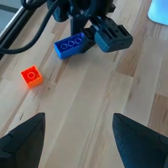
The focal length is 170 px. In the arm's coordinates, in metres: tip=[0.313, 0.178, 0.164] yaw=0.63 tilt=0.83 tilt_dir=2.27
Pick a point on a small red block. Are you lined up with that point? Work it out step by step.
Small red block: pixel (31, 76)
Going straight down, the gripper lands at: (81, 154)
Gap right in the picture ≈ -0.091 m
Gap up in the picture ≈ 0.142 m
Picture right, in the arm's axes = (cos(yaw), sin(yaw)) = (cos(0.63), sin(0.63)) = (0.808, 0.589)
Picture up, in the arm's axes = (-sin(yaw), cos(yaw)) = (-0.589, 0.808)
Move = gap right · picture right + gap up · picture up = -0.091 · (0.808, 0.589) + 0.142 · (-0.589, 0.808) = (-0.157, 0.061) m
Target = tip + move = (0.313, 0.178) + (-0.157, 0.061) = (0.156, 0.239) m
Length of the move = √((-0.157)² + 0.061²) = 0.168 m
Lined up (within 0.02 m)? 0.168 ≥ 0.02, so no
